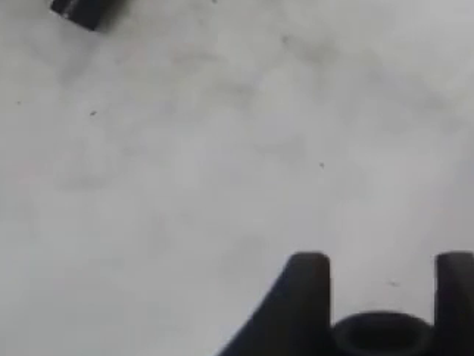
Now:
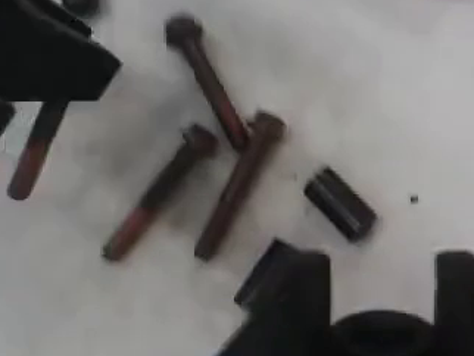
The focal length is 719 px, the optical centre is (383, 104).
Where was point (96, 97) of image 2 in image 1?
out of view
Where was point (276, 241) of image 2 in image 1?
out of view
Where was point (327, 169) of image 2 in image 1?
out of view
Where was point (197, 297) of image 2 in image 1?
[7, 12]
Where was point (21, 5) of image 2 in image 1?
moved
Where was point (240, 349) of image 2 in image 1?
on the gripper
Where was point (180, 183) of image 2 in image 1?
out of view
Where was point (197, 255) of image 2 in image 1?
out of view
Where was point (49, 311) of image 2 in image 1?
out of view
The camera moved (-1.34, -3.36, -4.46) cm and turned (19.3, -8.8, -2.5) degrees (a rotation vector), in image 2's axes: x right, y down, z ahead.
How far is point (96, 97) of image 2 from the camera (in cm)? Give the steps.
Match in image 1: out of view, so can't triangulate
Depth ≈ 29.8 cm
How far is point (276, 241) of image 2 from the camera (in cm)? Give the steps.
Match in image 1: out of view, so can't triangulate
Depth ≈ 33.7 cm
